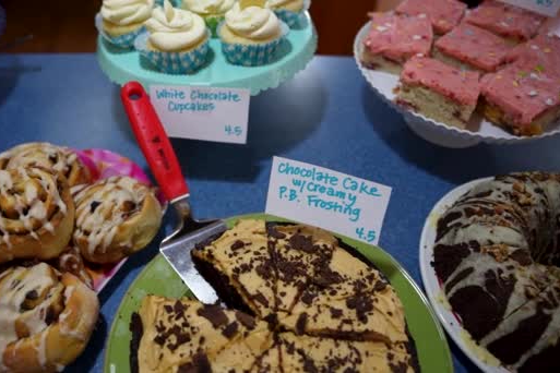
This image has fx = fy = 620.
Camera-to-sliced cake wedge at <439, 91> range?
A. 0.66 m
B. 1.45 m
A. 0.66 m
Camera-to-cake server range?
A. 0.59 m
B. 0.87 m
A. 0.59 m
Camera-to-cinnamon roll at <19, 216> range?
A. 0.28 m
B. 0.53 m
B. 0.53 m
Camera-to-blue paper cupcake liner at <174, 58> range?
A. 1.20 m
B. 2.26 m
C. 0.34 m
D. 0.63 m
D. 0.63 m
Camera-to-point at <520, 192> range?
A. 0.05 m
B. 0.12 m
C. 0.25 m
D. 0.56 m
D. 0.56 m
Camera-to-glass cake stand at <217, 64> range?
A. 0.36 m
B. 2.24 m
C. 1.22 m
D. 0.67 m
D. 0.67 m
How far off is the glass cake stand at <217, 64> from the cake server at <171, 191>?
A. 0.16 m
B. 0.09 m
C. 0.27 m
A. 0.16 m
I'd like the distance from the camera to the point at <288, 118>.
A. 0.77 m
B. 0.44 m
A. 0.77 m
